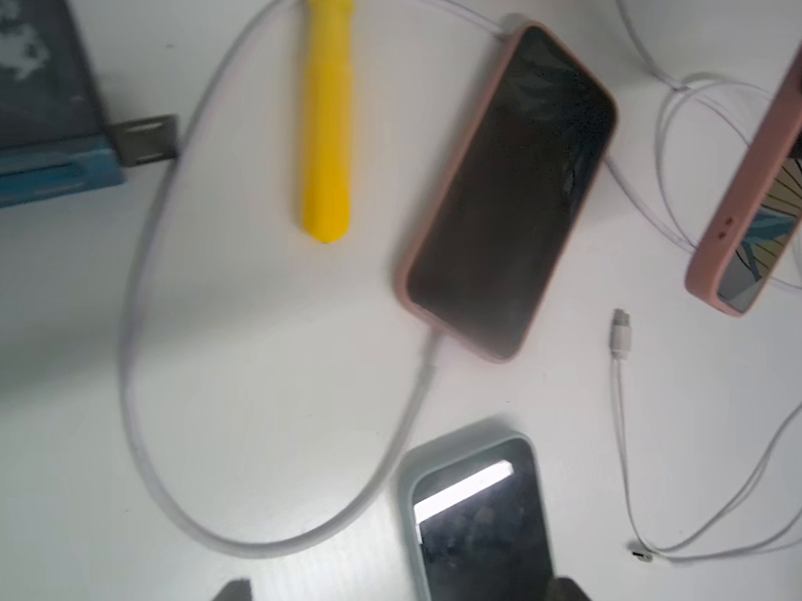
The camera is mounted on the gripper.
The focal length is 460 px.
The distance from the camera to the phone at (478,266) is 21.8 centimeters.
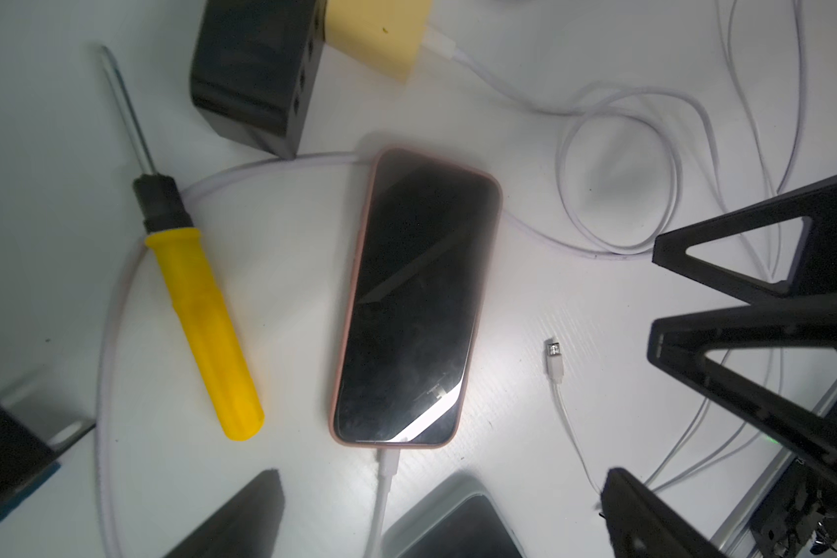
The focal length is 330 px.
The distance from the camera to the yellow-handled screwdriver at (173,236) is 13.6 centimeters.
